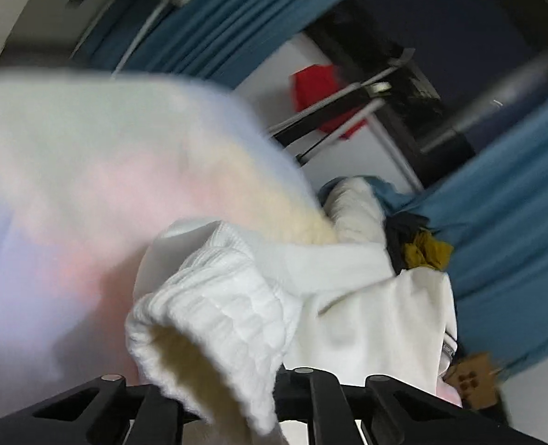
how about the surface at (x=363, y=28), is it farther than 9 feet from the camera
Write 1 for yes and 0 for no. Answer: 0
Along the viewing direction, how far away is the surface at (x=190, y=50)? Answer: 5.2 feet
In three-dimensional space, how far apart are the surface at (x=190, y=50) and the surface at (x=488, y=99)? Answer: 5.3 feet
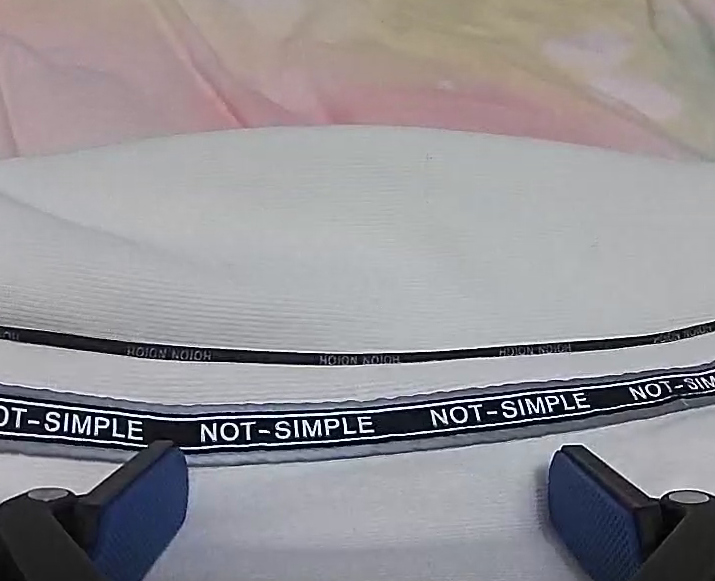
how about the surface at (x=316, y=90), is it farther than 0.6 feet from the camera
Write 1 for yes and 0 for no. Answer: 1
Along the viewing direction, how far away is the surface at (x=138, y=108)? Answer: 1.0 feet
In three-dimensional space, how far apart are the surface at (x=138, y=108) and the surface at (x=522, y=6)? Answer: 0.8 feet
